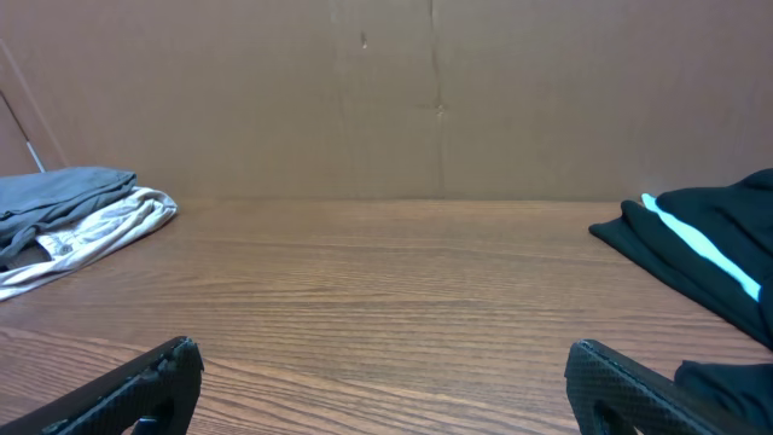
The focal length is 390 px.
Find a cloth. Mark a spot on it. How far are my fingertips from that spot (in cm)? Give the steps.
Where the fingertips would meet: at (382, 359), depth ≈ 9.5 cm
Cloth: at (94, 236), depth ≈ 57.9 cm
Ahead = object depth - fingertip depth = 57.9 - 9.5 = 48.4 cm
Right of the fingertips ≈ -43.0 cm
Down from the fingertips ≈ -0.4 cm
Straight-line distance = sqrt(ahead^2 + right^2 + down^2) = sqrt(48.4^2 + (-43.0)^2 + (-0.4)^2) = 64.7 cm
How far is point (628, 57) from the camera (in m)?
0.492
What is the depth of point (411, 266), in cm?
47.4
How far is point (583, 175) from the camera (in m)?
0.574
